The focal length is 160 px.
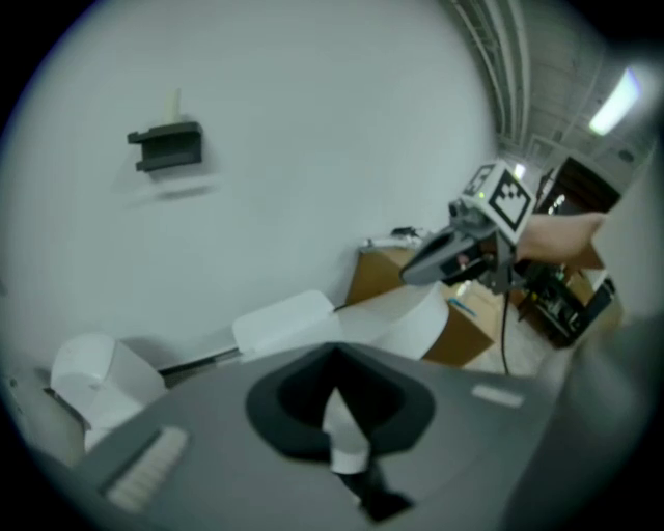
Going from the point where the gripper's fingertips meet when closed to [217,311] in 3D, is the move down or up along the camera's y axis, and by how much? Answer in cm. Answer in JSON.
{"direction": "down", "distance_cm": 14.8}

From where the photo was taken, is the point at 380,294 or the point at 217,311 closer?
the point at 217,311

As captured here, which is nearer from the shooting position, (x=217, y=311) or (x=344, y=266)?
(x=217, y=311)

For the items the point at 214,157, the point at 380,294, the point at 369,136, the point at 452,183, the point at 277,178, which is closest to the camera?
the point at 214,157

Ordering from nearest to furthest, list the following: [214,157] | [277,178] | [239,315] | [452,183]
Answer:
[214,157] < [277,178] < [239,315] < [452,183]

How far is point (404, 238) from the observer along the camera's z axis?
931 mm

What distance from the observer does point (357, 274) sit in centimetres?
100.3

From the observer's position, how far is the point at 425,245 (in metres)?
0.218

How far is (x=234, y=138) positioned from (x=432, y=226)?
5.655ft

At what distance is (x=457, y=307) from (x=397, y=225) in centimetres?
68.1

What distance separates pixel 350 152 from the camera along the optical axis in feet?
1.765

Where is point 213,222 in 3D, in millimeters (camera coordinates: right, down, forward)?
(-379, -137, 408)

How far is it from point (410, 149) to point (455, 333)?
954mm

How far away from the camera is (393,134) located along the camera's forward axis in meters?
0.583

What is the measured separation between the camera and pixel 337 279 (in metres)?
0.974

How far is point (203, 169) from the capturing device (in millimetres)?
314

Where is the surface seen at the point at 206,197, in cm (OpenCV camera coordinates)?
(-37.2, -20.1, 36.0)

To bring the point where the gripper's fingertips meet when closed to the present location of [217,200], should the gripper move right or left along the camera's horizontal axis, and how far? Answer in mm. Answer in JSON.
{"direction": "left", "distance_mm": 358}

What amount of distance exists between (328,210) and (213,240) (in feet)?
1.492

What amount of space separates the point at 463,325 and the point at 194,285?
106.9 cm

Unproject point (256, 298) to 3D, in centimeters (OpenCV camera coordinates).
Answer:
(-36.1, 14.9, 67.6)

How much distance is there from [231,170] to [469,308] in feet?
3.406

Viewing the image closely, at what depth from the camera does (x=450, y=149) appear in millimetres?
909

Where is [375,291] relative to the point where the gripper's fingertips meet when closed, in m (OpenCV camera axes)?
(0.234, 0.100, 0.793)

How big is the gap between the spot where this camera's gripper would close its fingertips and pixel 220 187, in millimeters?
515

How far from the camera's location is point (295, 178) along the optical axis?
0.488 metres

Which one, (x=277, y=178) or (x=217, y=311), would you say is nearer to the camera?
(x=277, y=178)
